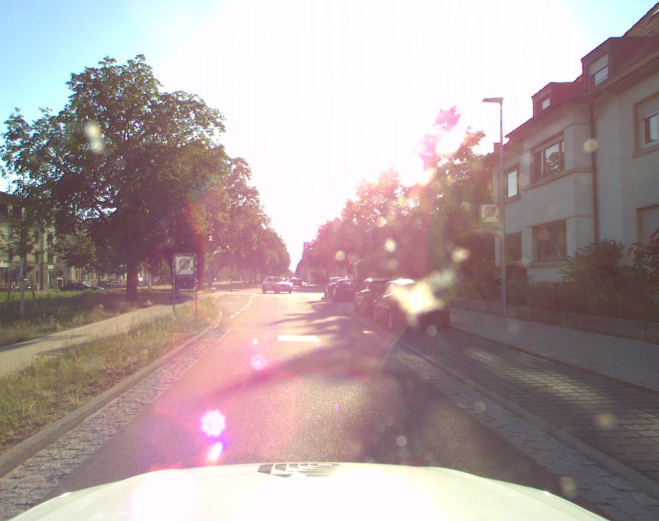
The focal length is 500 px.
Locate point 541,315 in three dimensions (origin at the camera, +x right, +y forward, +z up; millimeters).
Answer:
(5949, 14853, -1578)

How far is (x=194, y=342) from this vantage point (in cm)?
1139

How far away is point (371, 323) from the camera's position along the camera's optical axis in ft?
56.5

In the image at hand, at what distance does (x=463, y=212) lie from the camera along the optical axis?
2959 cm

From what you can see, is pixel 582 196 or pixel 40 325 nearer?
pixel 40 325

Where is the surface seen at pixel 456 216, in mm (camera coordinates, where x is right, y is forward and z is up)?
(7245, 30113, 2508)

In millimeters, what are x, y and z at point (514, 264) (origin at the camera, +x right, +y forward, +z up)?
(7436, 21256, -196)

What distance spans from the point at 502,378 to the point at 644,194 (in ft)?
33.7

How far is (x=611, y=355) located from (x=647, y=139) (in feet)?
29.7

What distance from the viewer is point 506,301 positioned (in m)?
18.9

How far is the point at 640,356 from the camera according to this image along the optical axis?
8845 millimetres

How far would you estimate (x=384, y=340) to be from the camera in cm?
1284

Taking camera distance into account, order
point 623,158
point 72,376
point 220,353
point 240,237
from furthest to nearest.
1. point 240,237
2. point 623,158
3. point 220,353
4. point 72,376

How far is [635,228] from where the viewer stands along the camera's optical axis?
15.4 meters

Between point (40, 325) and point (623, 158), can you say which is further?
point (623, 158)

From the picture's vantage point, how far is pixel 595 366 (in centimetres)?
821

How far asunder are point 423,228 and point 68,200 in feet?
72.9

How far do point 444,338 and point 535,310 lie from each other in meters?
4.05

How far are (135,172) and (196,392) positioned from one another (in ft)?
56.3

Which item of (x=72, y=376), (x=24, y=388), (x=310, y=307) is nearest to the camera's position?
(x=24, y=388)

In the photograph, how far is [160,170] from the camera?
21891 mm

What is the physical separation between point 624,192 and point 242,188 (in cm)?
2989

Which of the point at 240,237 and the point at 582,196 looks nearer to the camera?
the point at 582,196
